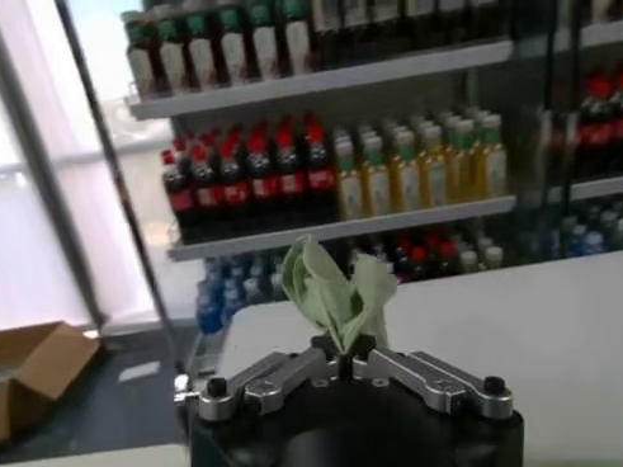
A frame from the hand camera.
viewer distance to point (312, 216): 40.5 inches.
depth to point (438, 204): 40.0 inches.
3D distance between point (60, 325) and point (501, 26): 75.0 inches.
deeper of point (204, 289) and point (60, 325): Point (60, 325).
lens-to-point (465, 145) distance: 38.4 inches.
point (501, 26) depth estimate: 34.7 inches.
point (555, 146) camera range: 34.9 inches.
